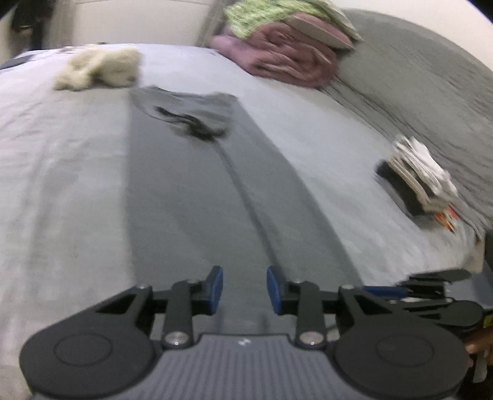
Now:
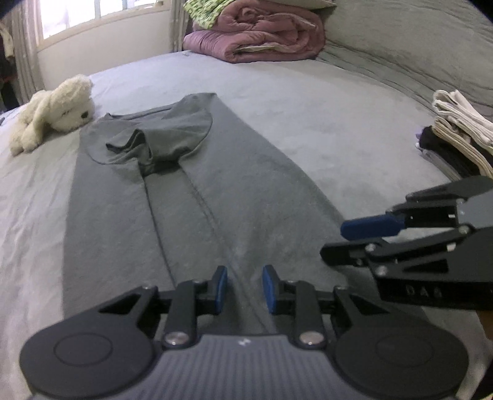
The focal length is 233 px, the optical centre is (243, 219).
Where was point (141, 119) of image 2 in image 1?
[182, 98]
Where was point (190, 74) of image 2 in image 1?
[217, 73]
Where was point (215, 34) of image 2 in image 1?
[245, 45]
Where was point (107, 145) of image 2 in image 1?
[158, 108]
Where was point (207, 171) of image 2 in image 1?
[230, 144]
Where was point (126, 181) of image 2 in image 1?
[177, 134]
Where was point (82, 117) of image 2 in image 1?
[128, 79]
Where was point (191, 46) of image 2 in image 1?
[221, 48]
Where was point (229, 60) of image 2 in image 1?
[249, 70]
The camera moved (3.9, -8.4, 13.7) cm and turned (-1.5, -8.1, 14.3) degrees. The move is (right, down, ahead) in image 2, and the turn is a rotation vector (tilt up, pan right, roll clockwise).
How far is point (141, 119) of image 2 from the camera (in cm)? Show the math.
Match in image 1: (182, 98)
Lens distortion: too large to triangulate
Depth by eye ~ 36.4 cm
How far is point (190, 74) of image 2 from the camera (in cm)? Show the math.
Match in image 1: (217, 73)
Lens distortion: too large to triangulate
Depth by eye ~ 62.7 cm
